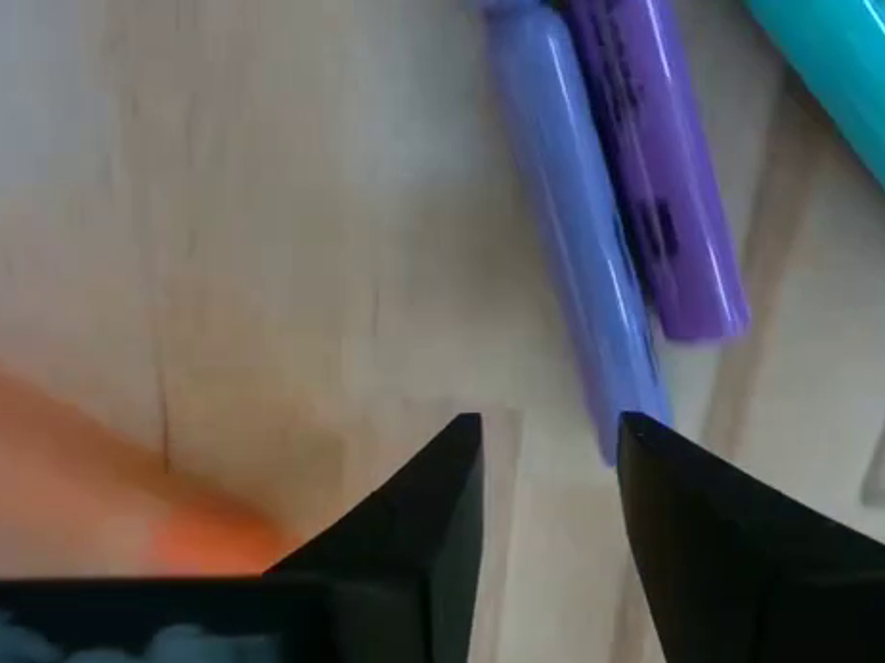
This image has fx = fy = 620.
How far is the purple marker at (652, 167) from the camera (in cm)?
11.9
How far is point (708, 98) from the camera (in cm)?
12.4
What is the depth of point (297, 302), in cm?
14.0
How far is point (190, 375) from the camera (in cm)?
14.7
